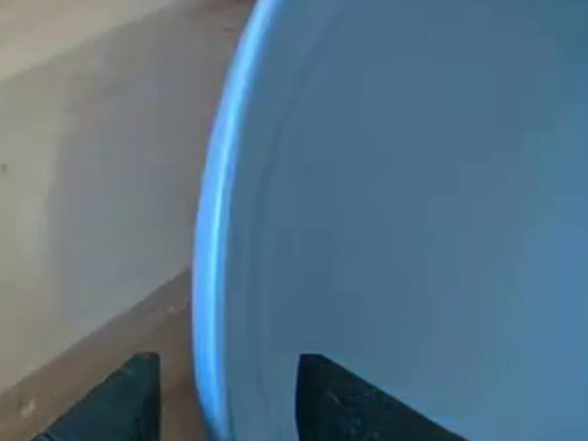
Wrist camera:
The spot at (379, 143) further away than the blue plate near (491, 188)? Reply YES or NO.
NO
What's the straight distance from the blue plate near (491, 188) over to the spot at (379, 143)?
Roughly 38 millimeters in a straight line.
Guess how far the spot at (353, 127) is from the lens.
About 132 millimeters from the camera.
